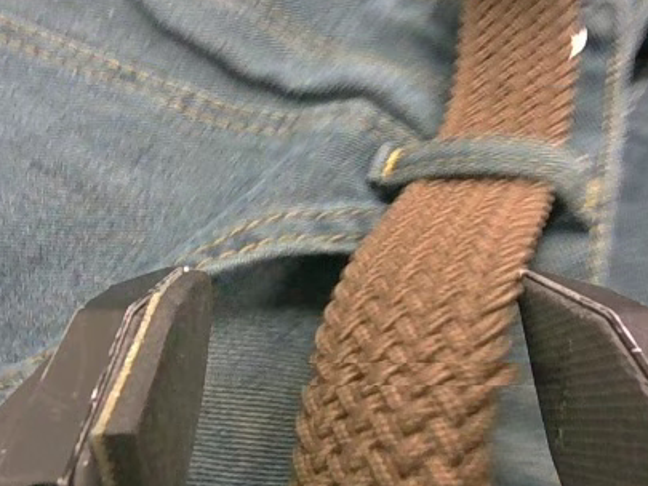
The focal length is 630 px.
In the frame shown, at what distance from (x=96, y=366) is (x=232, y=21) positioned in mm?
151

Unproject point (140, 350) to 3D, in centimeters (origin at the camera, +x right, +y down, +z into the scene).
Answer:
(-1.9, 1.1, 6.5)

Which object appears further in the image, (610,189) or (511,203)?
(610,189)

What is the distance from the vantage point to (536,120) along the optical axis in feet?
0.444

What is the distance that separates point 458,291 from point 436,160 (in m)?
0.039

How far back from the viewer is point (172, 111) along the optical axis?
0.166 metres

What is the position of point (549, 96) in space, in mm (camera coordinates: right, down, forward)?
(49, -32, 136)

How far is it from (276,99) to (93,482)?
13.5 centimetres

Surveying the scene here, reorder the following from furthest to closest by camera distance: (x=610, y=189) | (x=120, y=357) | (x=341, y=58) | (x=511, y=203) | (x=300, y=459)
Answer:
(x=341, y=58), (x=610, y=189), (x=511, y=203), (x=300, y=459), (x=120, y=357)

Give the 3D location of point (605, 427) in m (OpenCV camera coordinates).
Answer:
(0.031, 0.020, 0.068)

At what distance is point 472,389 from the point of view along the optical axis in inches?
3.11

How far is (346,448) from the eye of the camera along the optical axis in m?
0.082

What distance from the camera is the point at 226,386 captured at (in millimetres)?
111

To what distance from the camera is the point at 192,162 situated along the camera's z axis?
157mm

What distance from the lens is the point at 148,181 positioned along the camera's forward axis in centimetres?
15.0

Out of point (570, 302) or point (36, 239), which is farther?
point (36, 239)

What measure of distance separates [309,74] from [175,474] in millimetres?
134

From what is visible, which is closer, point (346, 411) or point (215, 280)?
point (346, 411)

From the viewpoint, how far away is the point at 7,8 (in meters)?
0.179

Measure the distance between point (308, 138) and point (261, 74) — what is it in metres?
0.030

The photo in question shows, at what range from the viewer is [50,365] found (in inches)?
2.44

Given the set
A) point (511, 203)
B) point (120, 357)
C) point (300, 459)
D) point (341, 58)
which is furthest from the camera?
point (341, 58)

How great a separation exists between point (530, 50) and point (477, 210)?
0.059 meters
